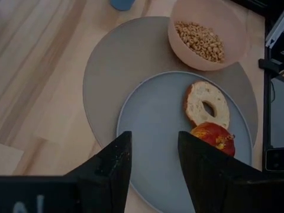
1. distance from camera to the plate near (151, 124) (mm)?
353 millimetres
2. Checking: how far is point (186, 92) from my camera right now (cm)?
39.2 centimetres
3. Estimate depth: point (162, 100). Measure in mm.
375 millimetres
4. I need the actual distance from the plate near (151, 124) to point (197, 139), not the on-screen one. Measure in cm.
26.1 centimetres
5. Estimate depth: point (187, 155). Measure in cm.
8.9 centimetres
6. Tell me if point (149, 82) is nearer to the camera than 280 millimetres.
no
